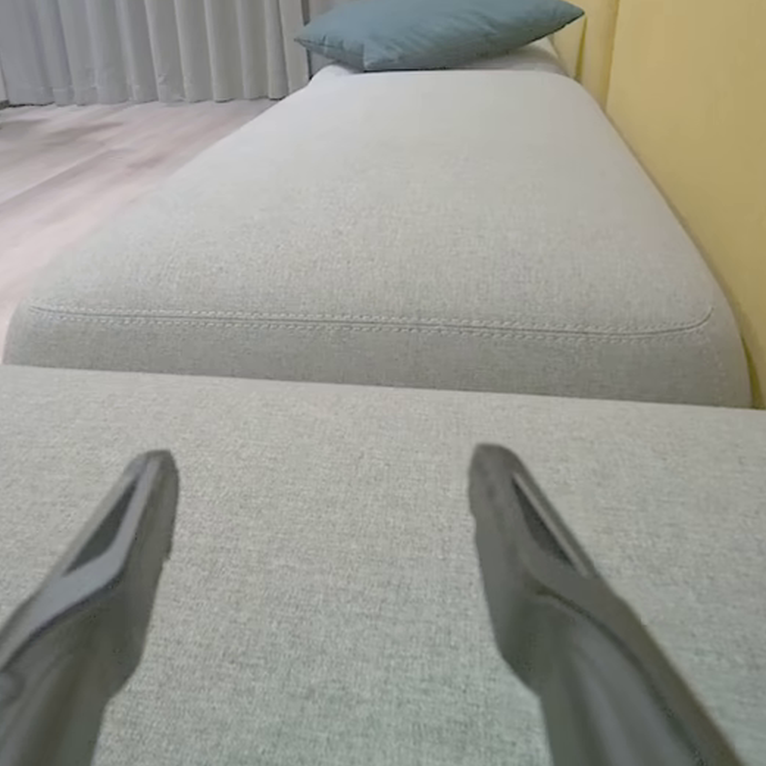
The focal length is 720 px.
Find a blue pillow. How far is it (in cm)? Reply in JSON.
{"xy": [459, 21], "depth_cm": 143.0}
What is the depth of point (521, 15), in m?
1.44
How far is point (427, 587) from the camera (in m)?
0.21
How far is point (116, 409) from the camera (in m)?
0.33
